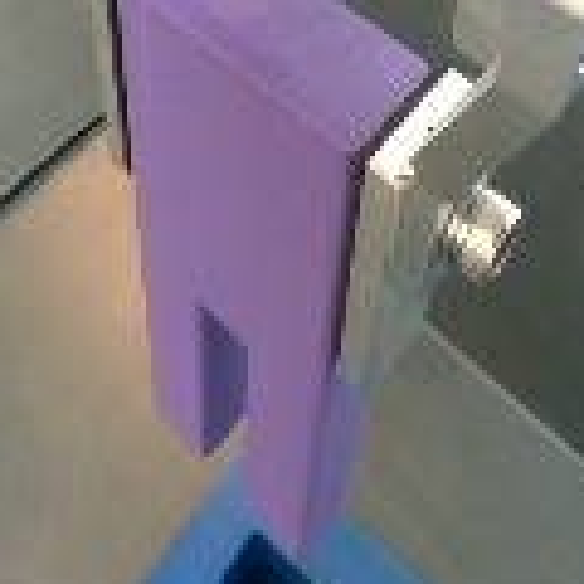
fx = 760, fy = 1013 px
The estimated depth of the block near (255, 299) from the camera is 5.7 inches.
Along the optical axis, the surface at (581, 469) is offset behind the surface at (347, 557) by 3.4 inches.
The distance between the lens and the surface at (226, 60) is 4.8 inches.
The surface at (542, 323) lies at roughly 17.0 inches from the camera.
The camera is separated from the surface at (31, 274) by 19.7 inches.
The camera's distance to the surface at (557, 493) comes out to 17.1 inches.
Measured in 3D, the distance from the block near (255, 299) to the surface at (347, 557) is 9.2 inches.
